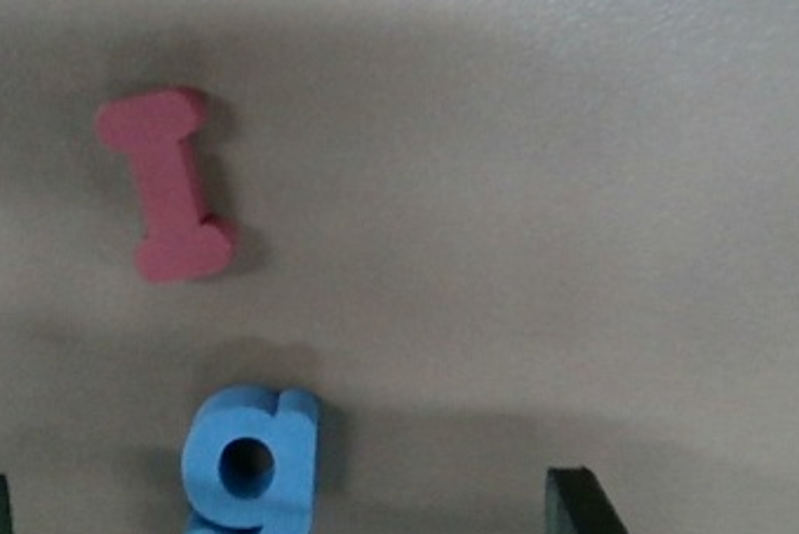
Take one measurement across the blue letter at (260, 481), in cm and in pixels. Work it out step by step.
Physical span ≈ 2.3 cm
Edges: (183, 477), (314, 484)
Apparent span = √((314 - 183)² + (484 - 477)²) = 131 px
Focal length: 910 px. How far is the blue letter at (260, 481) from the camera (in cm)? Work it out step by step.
Depth = focal length × physical span / apparent span = 910 × 2.3 / 131 = 16.0 cm
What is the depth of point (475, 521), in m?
0.168
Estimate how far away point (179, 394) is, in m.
0.165
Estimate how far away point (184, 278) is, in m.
0.155
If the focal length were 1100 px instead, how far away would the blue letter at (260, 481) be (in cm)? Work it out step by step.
Depth = focal length × physical span / apparent span = 1100 × 2.3 / 131 = 19.3 cm
